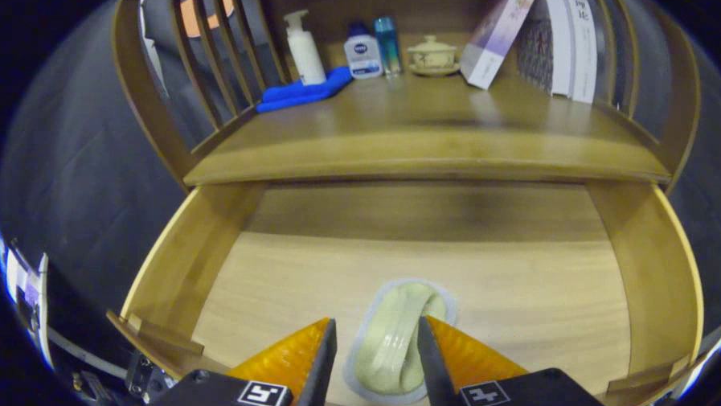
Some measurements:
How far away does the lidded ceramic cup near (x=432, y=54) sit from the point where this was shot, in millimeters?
328 mm from the camera.
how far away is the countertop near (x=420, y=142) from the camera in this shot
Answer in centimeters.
I'd estimate 20 cm.
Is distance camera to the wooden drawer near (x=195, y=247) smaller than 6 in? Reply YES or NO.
NO
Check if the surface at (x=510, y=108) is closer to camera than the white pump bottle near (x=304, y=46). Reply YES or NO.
YES
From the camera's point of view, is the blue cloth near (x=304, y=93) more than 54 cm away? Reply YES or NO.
NO
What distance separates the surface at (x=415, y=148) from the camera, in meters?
Around 0.20 m.
